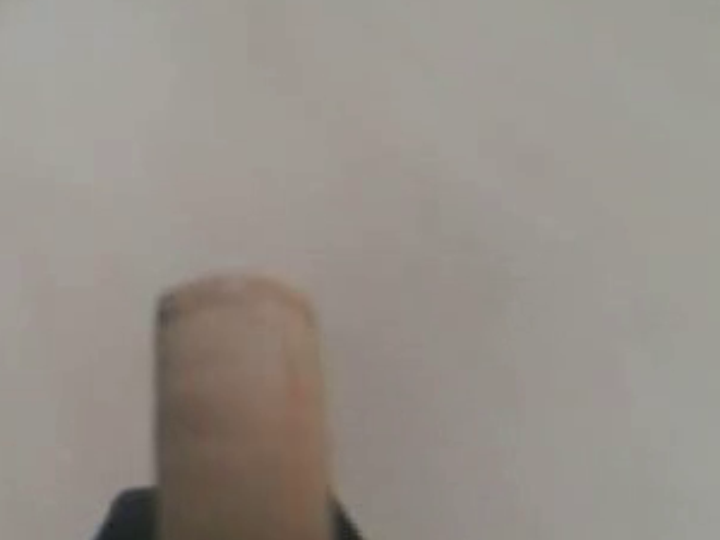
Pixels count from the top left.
Question: depth of the spot at 493,471
[A] 34.1 cm [B] 12.5 cm [C] 20.6 cm [D] 56.3 cm
Answer: [A] 34.1 cm

Question: depth of the spot at 582,162
[A] 26.9 cm [B] 42.3 cm
Answer: [B] 42.3 cm

Question: depth of the spot at 217,97
[A] 54.7 cm [B] 25.0 cm [C] 119.5 cm [D] 11.4 cm
Answer: [A] 54.7 cm

Question: depth of the spot at 114,450
[A] 66.9 cm [B] 40.0 cm
Answer: [B] 40.0 cm

Question: depth of the spot at 697,70
[A] 92.3 cm [B] 195.4 cm [C] 43.6 cm [D] 413.9 cm
Answer: [C] 43.6 cm

